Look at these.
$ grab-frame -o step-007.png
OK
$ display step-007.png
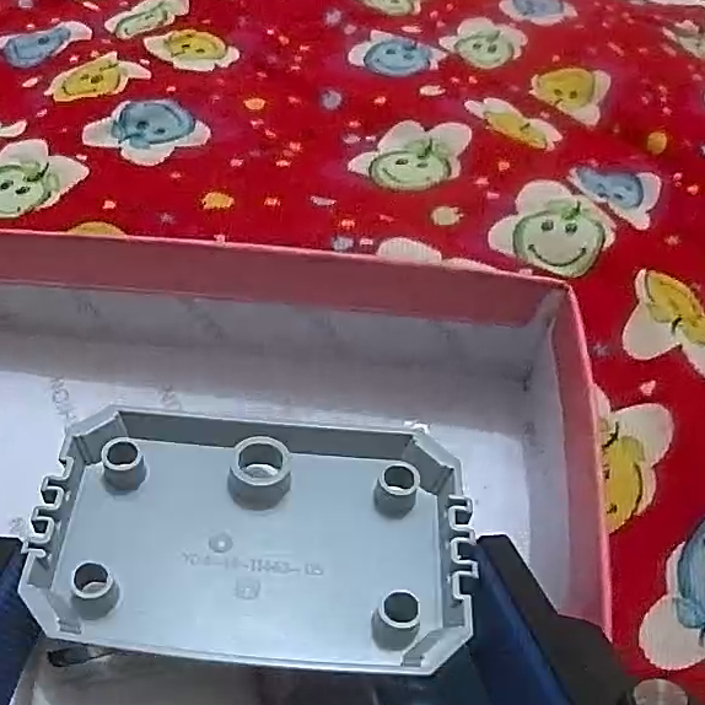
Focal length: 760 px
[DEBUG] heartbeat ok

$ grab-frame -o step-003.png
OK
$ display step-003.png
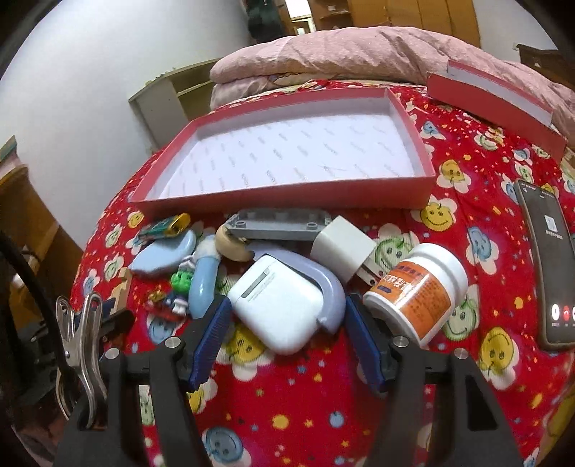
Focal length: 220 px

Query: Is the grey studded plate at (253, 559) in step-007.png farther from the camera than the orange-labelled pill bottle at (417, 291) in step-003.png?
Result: Yes
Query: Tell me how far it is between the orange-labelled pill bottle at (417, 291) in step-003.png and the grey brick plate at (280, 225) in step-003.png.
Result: 8.8 cm
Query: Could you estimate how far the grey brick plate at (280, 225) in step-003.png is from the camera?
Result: 13.7 cm
